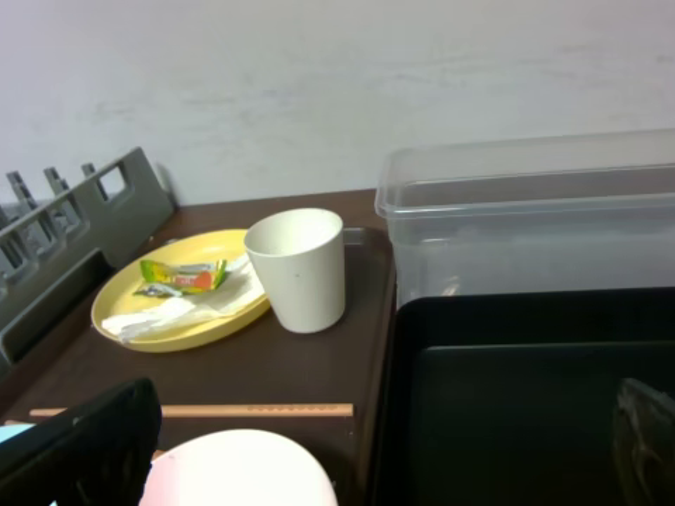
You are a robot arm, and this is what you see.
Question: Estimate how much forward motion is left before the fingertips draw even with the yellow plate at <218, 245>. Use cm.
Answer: 38.5

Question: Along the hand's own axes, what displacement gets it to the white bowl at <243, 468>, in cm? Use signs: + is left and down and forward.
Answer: (6.9, 12.7, 9.3)

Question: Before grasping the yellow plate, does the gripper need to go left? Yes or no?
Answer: Yes

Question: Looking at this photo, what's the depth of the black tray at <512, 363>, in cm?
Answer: 32.0

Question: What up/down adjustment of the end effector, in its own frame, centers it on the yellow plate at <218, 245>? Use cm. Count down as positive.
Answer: 13.1

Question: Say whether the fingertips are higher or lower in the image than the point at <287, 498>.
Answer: Higher

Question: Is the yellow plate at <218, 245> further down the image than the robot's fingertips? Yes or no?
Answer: No

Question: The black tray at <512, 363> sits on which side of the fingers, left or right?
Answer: right

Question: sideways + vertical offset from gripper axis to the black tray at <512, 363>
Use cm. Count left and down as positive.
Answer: (-9.3, 13.3)

